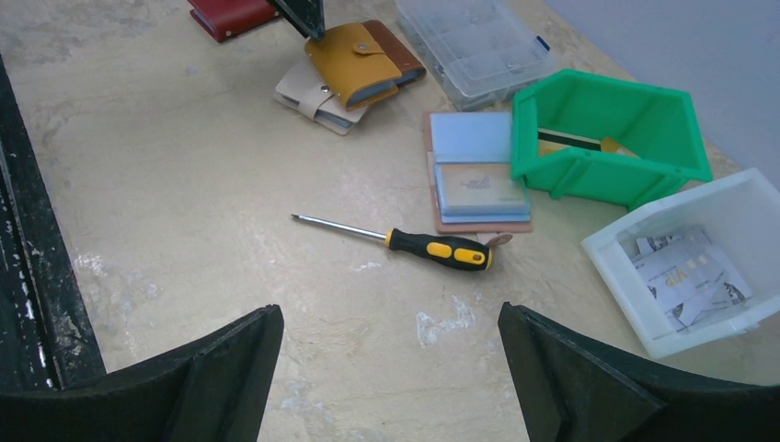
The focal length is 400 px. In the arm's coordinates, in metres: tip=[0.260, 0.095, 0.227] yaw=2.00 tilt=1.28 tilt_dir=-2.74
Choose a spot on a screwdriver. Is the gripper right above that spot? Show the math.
Screwdriver: at (456, 252)
Going straight down, the gripper lands at: (371, 370)
Error right in the image ~ 0.075 m
Error up in the image ~ 0.102 m
Image right, in the arm's axes = (cos(yaw), sin(yaw)) = (cos(2.00), sin(2.00)) = (-0.416, 0.909)
Image up, in the arm's axes = (-sin(yaw), cos(yaw)) = (-0.909, -0.416)
Move = error right * image right + error up * image up = 0.075 * (-0.416, 0.909) + 0.102 * (-0.909, -0.416) = (-0.124, 0.026) m
Goal = tip + move = (0.260, 0.095) + (-0.124, 0.026) = (0.136, 0.121) m
Distance to move = sqrt((-0.124)**2 + 0.026**2) = 0.127 m
Lined up (within 0.02 m)? 0.127 >= 0.02, so no
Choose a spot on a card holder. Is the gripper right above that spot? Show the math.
Card holder: at (304, 94)
Going straight down, the gripper lands at: (371, 370)
Error right in the image ~ -0.085 m
Error up in the image ~ 0.294 m
Image right, in the arm's axes = (cos(yaw), sin(yaw)) = (cos(2.00), sin(2.00)) = (-0.416, 0.909)
Image up, in the arm's axes = (-sin(yaw), cos(yaw)) = (-0.909, -0.416)
Move = error right * image right + error up * image up = -0.085 * (-0.416, 0.909) + 0.294 * (-0.909, -0.416) = (-0.232, -0.200) m
Goal = tip + move = (0.260, 0.095) + (-0.232, -0.200) = (0.028, -0.105) m
Distance to move = sqrt((-0.232)**2 + (-0.200)**2) = 0.306 m
Lined up (within 0.02 m)? 0.306 >= 0.02, so no
